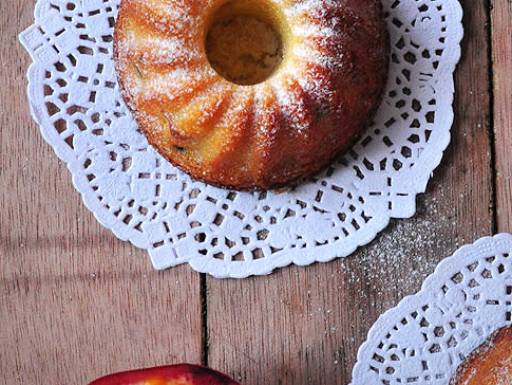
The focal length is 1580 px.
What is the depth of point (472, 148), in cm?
43.6
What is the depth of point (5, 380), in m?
0.437
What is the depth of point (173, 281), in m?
0.436
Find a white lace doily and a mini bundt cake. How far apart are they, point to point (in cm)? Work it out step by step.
White lace doily: pixel (160, 185), depth ≈ 43.6 cm
Mini bundt cake: pixel (250, 50), depth ≈ 43.6 cm
Difference across the image ≈ 4.5 cm
Depth difference = 43.6 - 43.6 = 0.0 cm
Total distance = √(difference across the image² + depth difference²) = √(4.5² + 0.0²) = 4.5 cm
